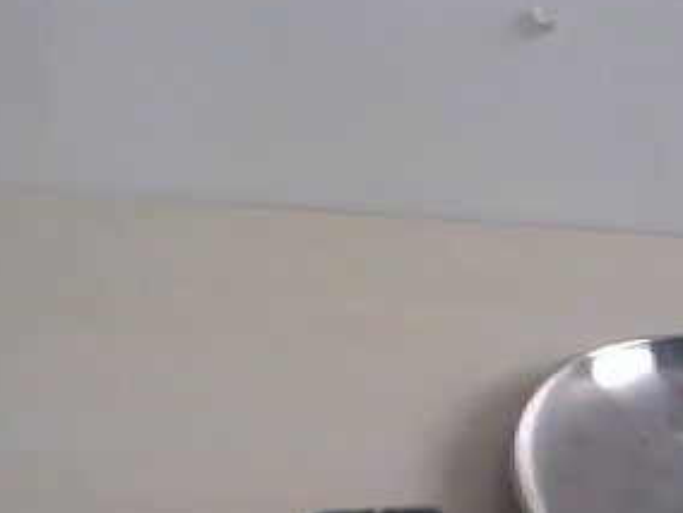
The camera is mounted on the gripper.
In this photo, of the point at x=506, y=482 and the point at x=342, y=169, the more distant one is the point at x=342, y=169.
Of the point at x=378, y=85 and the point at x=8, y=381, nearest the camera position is the point at x=8, y=381.
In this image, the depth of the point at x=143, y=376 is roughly 52.7 cm.
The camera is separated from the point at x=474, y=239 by 70.0 cm.
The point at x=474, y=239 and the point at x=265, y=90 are 15.1 cm apart.
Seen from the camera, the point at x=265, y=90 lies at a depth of 68.6 cm.
